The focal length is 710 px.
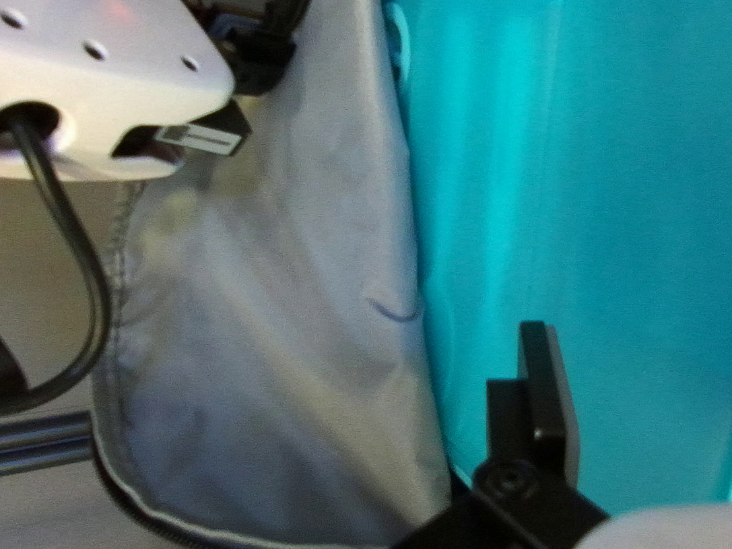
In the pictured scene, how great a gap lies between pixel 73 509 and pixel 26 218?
0.831ft

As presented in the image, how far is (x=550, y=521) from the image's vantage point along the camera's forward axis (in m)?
0.091

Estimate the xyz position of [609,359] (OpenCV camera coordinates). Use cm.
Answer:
(6.7, 2.3, 18.4)

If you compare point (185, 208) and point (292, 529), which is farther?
point (185, 208)

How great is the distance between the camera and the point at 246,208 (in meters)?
0.316

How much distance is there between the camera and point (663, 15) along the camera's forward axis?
156 millimetres

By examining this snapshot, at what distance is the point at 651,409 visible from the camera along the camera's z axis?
0.172 m

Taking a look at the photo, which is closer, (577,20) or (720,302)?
(720,302)

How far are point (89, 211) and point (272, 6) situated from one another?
382mm

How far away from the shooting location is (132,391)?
0.984 feet

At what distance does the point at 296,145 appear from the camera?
299mm

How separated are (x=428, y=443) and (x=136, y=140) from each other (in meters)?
0.147

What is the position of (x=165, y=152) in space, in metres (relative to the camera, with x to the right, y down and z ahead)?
(-0.067, -0.042, 0.253)

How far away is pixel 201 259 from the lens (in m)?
0.322

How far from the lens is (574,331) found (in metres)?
0.197

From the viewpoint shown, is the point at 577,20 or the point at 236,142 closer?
the point at 577,20

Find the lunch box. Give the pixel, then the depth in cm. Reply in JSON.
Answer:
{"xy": [630, 210], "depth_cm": 17.1}

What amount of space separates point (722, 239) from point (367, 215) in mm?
146
